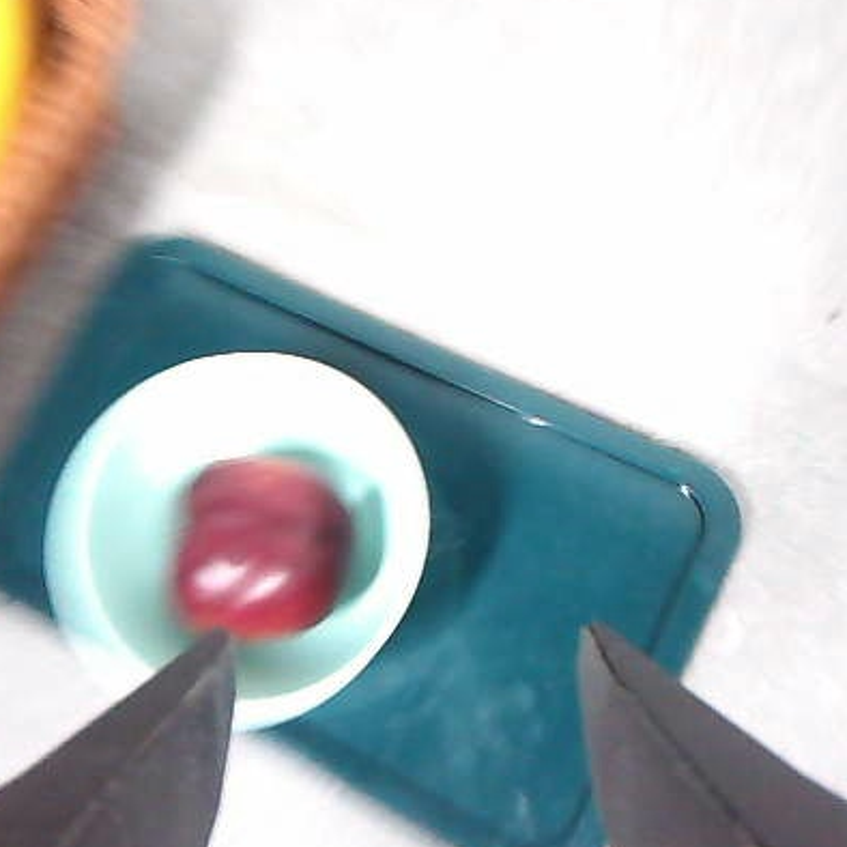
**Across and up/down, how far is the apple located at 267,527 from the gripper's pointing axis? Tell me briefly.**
Go 0.044m left and 0.072m down.

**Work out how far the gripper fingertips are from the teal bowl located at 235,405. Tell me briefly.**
The teal bowl lies roughly 0.231m from the fingertips.

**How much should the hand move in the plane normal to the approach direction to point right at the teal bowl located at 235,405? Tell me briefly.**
Go 0.059m left and 0.044m down.

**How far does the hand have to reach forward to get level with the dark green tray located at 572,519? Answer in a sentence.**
Along the tool axis, the dark green tray sits beyond the tool tip by 0.216m.

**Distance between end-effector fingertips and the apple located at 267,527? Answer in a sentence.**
Measured at the fingertips, my distance to the apple located at 267,527 is 0.197m.

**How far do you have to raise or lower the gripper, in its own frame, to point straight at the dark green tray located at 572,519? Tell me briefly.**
Move the gripper 0.088m down.

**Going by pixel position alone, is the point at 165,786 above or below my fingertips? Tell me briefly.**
The point at 165,786 appears below the fingertips in the photo.

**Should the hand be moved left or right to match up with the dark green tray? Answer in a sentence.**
Relative to the end effector, the dark green tray falls on the right.

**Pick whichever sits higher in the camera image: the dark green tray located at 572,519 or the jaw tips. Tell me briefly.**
The dark green tray located at 572,519 is higher in the camera image.

